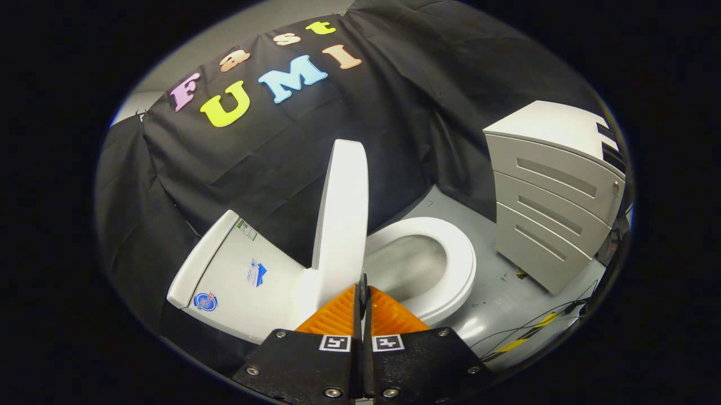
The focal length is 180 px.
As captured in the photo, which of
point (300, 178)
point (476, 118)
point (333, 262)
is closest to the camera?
point (333, 262)

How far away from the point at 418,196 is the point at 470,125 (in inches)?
25.75

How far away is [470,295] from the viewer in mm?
520

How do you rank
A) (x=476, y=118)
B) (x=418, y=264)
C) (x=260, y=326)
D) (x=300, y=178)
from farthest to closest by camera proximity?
(x=300, y=178), (x=476, y=118), (x=418, y=264), (x=260, y=326)

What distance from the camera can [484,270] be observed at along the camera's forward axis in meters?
0.57

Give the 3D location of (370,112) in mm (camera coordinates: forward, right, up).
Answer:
(973, 29, 684)

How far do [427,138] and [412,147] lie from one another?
0.402ft

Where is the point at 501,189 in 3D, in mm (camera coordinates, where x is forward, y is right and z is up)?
(400, 366, 63)

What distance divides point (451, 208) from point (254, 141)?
1170mm

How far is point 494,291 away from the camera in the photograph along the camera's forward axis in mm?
479

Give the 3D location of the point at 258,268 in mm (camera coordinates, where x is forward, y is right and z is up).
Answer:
(369, -258, -162)

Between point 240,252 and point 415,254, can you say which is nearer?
point 240,252

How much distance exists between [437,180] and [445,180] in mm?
70

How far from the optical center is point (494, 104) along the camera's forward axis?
565 mm

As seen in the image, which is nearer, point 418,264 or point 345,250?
point 345,250

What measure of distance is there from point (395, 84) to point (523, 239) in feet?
3.85

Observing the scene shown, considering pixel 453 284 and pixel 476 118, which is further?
pixel 476 118

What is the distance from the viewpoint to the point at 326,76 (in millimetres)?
813

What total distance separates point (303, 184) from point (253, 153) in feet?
1.19

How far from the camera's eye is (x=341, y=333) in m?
0.07

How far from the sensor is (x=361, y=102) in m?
0.94

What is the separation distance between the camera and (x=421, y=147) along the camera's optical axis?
1.13 metres

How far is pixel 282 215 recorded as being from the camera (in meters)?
0.99
